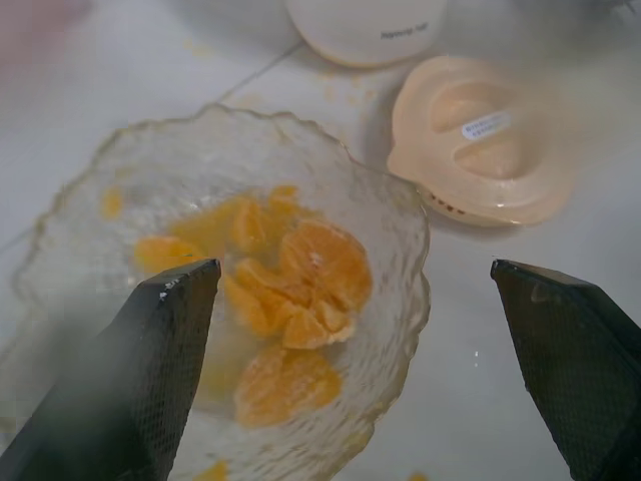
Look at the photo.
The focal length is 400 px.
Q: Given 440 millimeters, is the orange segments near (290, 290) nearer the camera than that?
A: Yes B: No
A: A: Yes
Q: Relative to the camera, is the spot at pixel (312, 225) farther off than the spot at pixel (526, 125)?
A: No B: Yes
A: A: No
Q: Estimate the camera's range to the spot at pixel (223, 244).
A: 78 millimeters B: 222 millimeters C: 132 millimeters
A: B: 222 millimeters
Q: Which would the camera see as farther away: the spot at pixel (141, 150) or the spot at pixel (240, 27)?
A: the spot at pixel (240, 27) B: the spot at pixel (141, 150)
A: A: the spot at pixel (240, 27)
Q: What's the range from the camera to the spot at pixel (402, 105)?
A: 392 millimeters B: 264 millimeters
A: B: 264 millimeters
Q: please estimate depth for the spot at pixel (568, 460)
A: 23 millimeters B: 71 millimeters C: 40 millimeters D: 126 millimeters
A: B: 71 millimeters
